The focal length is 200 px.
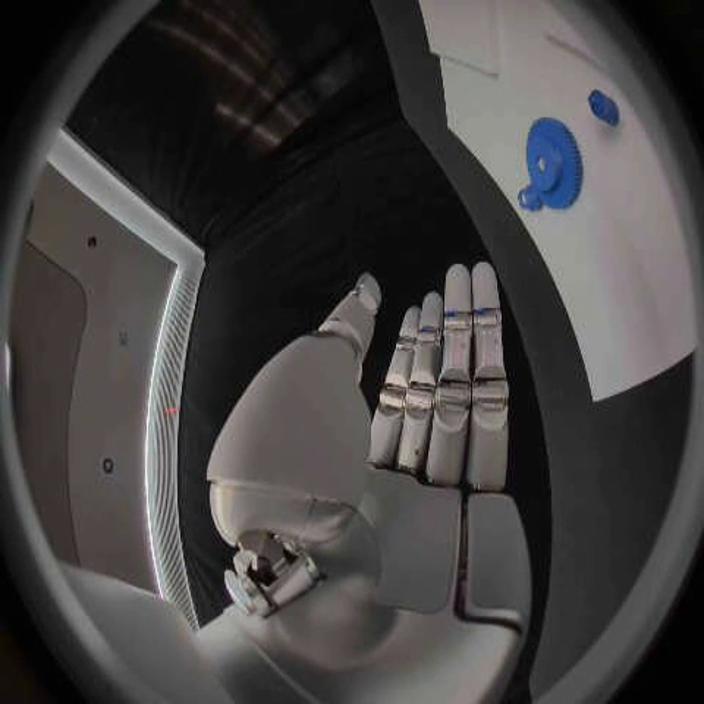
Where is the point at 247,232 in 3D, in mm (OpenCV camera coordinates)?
(-740, -653, 1156)

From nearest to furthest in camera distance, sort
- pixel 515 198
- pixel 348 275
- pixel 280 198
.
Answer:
pixel 515 198 → pixel 348 275 → pixel 280 198

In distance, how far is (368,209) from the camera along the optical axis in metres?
0.800

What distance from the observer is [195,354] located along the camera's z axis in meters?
1.209

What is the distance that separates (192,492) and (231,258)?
4.613 ft

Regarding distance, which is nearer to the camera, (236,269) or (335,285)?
(335,285)

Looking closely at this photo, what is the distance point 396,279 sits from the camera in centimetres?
70.5

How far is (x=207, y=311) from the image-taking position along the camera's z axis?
3.988ft

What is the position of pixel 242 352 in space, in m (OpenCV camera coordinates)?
(-0.606, 0.004, 0.975)

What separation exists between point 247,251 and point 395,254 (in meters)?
0.956

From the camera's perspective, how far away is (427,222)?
2.258ft

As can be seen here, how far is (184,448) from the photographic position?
1145 millimetres

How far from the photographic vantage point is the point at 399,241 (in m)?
0.723

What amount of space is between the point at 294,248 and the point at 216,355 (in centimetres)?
73.0

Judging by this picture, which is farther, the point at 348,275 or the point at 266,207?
the point at 266,207

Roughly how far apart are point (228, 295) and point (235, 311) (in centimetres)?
16.0

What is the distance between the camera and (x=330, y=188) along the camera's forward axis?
0.911 meters
